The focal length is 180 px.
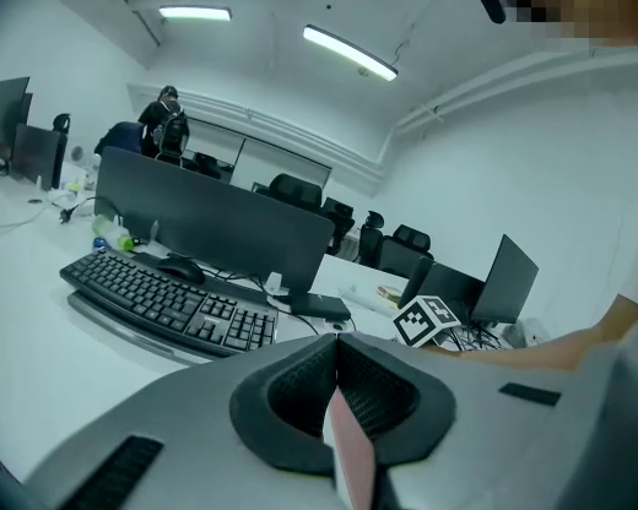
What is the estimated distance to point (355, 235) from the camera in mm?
3314

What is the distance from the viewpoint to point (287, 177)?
1.156 meters

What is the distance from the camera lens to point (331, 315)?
1.697ft

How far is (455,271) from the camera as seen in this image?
2.052 ft

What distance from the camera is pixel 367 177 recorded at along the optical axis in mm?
3399

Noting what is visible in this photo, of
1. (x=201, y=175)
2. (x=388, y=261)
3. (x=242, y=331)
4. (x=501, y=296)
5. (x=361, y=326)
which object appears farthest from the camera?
(x=388, y=261)

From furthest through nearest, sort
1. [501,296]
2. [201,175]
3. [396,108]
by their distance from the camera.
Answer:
[396,108] → [501,296] → [201,175]

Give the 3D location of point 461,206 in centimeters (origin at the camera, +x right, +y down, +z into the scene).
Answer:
(149.4, -49.9, 158.1)

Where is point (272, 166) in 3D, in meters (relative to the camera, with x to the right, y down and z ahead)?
(-0.904, -1.693, 3.298)

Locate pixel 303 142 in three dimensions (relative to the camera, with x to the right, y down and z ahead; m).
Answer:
(-0.309, -2.043, 3.047)

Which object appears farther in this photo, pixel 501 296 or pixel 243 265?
pixel 501 296

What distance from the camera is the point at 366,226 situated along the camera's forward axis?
6.964 feet

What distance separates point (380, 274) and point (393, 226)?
1.729 metres

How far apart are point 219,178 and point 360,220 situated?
2.624m

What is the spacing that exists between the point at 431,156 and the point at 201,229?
115.55 inches

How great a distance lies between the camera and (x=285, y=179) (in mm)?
1151

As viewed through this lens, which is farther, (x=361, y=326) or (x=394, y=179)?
(x=394, y=179)

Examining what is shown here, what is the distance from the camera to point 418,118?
2179 mm

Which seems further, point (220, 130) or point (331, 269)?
point (220, 130)

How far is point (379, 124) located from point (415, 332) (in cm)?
388.9

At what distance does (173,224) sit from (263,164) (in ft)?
10.864

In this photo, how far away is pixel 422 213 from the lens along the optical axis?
214.0 centimetres

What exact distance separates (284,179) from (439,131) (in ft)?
8.556
